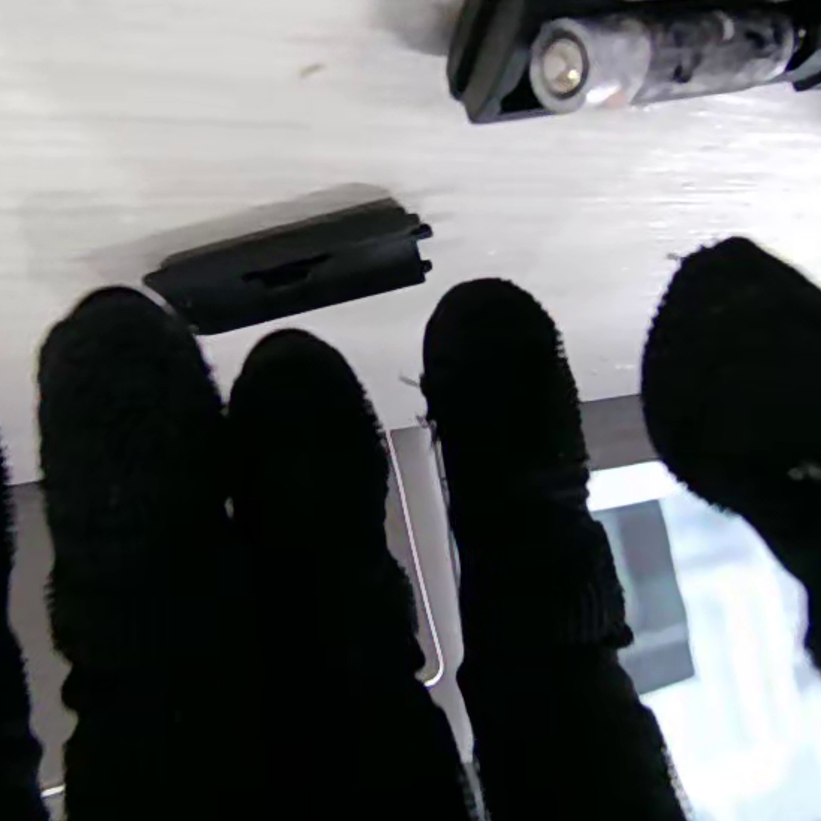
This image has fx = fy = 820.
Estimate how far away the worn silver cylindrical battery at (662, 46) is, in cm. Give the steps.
Real size ≈ 1.0 cm
Endpoints: (660, 15), (667, 99)
Size in pixels = sqrt((667 - 660)^2 + (99 - 15)^2) = 84 px
Depth = focal length * real size / size in pixels = 820 * 1.0 / 84 = 9.8 cm
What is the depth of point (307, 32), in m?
0.107
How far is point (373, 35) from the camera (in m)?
0.110
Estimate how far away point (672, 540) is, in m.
0.595
